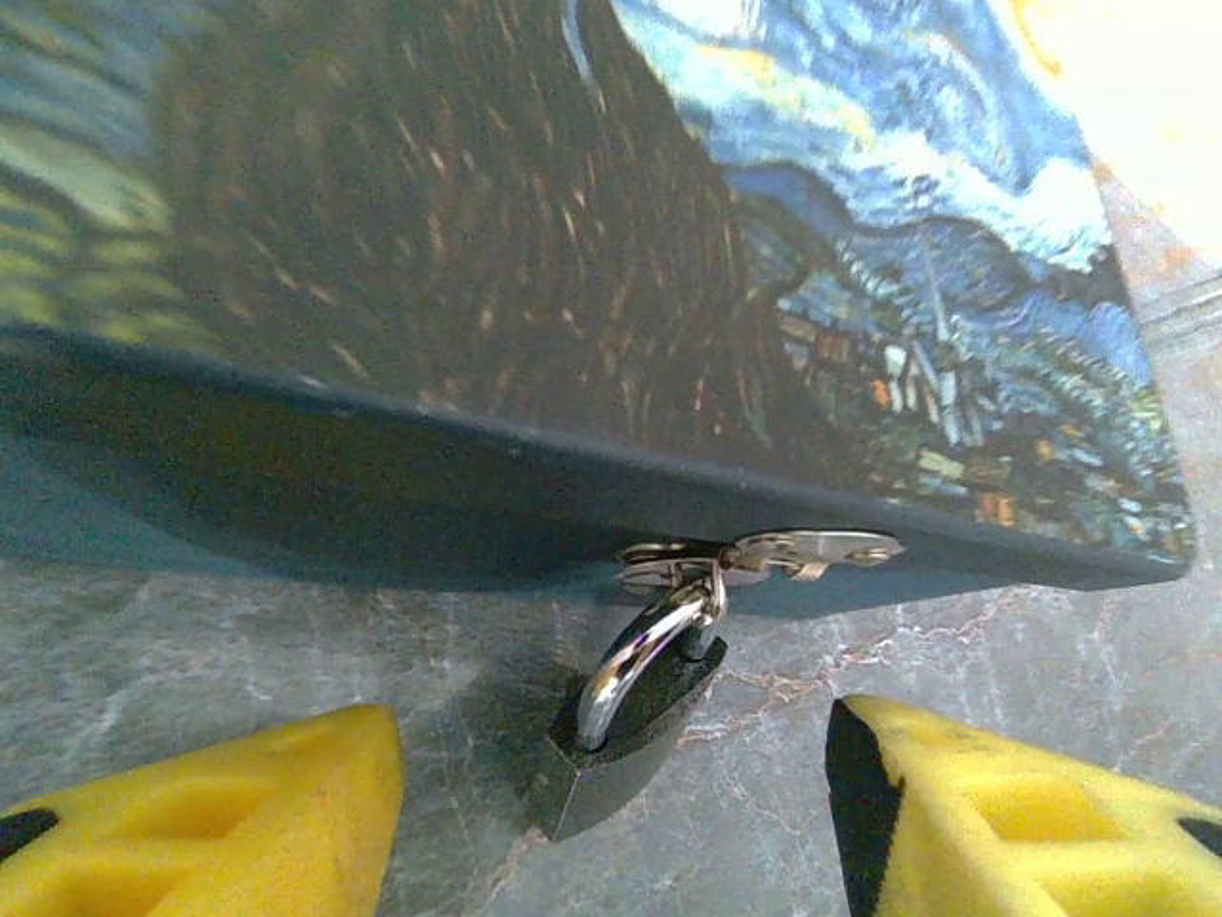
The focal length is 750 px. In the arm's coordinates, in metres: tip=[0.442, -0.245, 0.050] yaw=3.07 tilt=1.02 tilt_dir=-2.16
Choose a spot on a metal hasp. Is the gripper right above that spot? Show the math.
Metal hasp: at (764, 558)
Spot straight below the gripper: (575, 740)
Error right in the image ≈ 0.003 m
Error up in the image ≈ 0.018 m
Image right, in the arm's axes = (cos(yaw), sin(yaw)) = (cos(3.07), sin(3.07)) = (-0.997, 0.072)
Image up, in the arm's axes = (-sin(yaw), cos(yaw)) = (-0.072, -0.997)
Move = error right * image right + error up * image up = 0.003 * (-0.997, 0.072) + 0.018 * (-0.072, -0.997) = (-0.004, -0.018) m
Target = tip + move = (0.442, -0.245) + (-0.004, -0.018) = (0.438, -0.263) m
Distance to move = sqrt((-0.004)^2 + (-0.018)^2) = 0.018 m
Lined up (within 0.02 m)? 0.018 < 0.02, so yes
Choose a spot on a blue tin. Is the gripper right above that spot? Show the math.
Blue tin: at (573, 232)
Spot straight below the gripper: (575, 740)
Error right in the image ≈ -0.034 m
Error up in the image ≈ 0.036 m
Image right, in the arm's axes = (cos(yaw), sin(yaw)) = (cos(3.07), sin(3.07)) = (-0.997, 0.072)
Image up, in the arm's axes = (-sin(yaw), cos(yaw)) = (-0.072, -0.997)
Move = error right * image right + error up * image up = -0.034 * (-0.997, 0.072) + 0.036 * (-0.072, -0.997) = (0.031, -0.038) m
Target = tip + move = (0.442, -0.245) + (0.031, -0.038) = (0.473, -0.283) m
Distance to move = sqrt(0.031^2 + (-0.038)^2) = 0.049 m
Lined up (within 0.02 m)? 0.049 >= 0.02, so no
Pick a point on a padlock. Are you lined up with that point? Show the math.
Padlock: at (631, 736)
Spot straight below the gripper: (575, 740)
Error right in the image ≈ 0.009 m
Error up in the image ≈ 0.001 m
Image right, in the arm's axes = (cos(yaw), sin(yaw)) = (cos(3.07), sin(3.07)) = (-0.997, 0.072)
Image up, in the arm's axes = (-sin(yaw), cos(yaw)) = (-0.072, -0.997)
Move = error right * image right + error up * image up = 0.009 * (-0.997, 0.072) + 0.001 * (-0.072, -0.997) = (-0.009, 0.000) m
Target = tip + move = (0.442, -0.245) + (-0.009, 0.000) = (0.433, -0.245) m
Distance to move = sqrt((-0.009)^2 + 0.000^2) = 0.009 m
Lined up (within 0.02 m)? 0.009 < 0.02, so yes
